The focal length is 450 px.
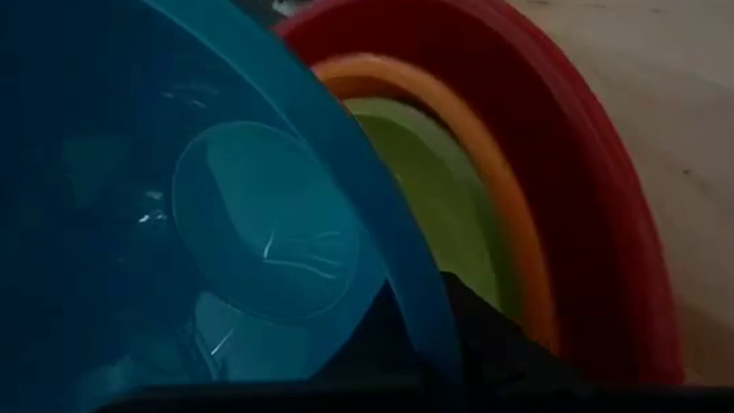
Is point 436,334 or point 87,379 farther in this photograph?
point 87,379

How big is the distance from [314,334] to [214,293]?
39 mm

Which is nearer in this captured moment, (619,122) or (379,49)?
(379,49)

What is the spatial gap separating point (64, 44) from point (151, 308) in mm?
82

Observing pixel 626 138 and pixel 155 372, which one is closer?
pixel 155 372

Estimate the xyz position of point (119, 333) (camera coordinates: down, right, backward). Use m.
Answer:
(0.042, -0.081, -0.151)

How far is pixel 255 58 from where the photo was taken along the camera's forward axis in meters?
0.066

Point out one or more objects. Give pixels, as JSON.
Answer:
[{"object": "lime green bowl", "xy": [437, 192]}, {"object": "orange bowl", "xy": [499, 192]}]

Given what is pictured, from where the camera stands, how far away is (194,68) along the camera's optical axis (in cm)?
11.6

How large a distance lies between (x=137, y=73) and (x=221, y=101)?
2.3cm

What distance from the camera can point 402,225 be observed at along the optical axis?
6.8 cm

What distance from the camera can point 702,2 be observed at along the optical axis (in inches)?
6.37

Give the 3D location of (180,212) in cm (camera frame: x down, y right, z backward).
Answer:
(0.2, -6.0, -14.8)

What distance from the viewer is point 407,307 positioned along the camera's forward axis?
0.222ft

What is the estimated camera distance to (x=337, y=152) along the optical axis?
6.7cm

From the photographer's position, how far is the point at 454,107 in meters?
0.119

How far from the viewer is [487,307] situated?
0.270ft
